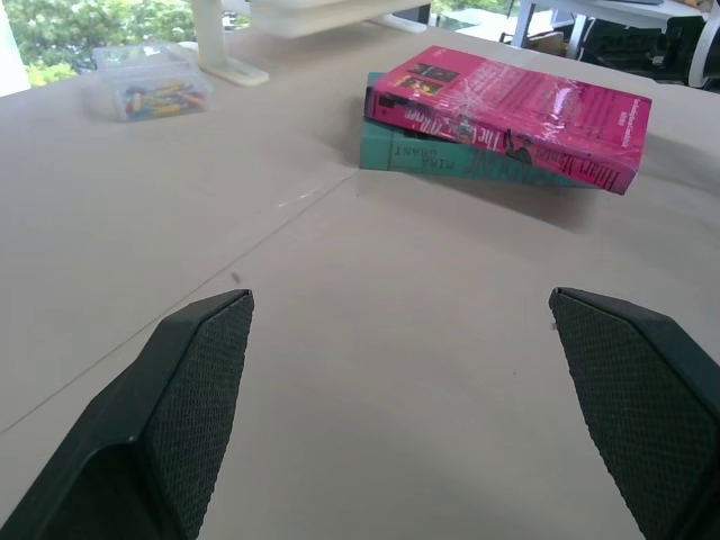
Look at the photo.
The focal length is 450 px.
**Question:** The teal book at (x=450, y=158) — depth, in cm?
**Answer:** 36.2 centimetres

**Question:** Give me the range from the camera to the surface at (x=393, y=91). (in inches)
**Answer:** 14.5 inches

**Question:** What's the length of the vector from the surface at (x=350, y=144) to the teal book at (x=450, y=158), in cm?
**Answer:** 8.9 centimetres

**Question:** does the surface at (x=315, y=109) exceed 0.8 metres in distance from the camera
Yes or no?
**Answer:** No

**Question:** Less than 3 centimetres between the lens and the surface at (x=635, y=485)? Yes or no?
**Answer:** No

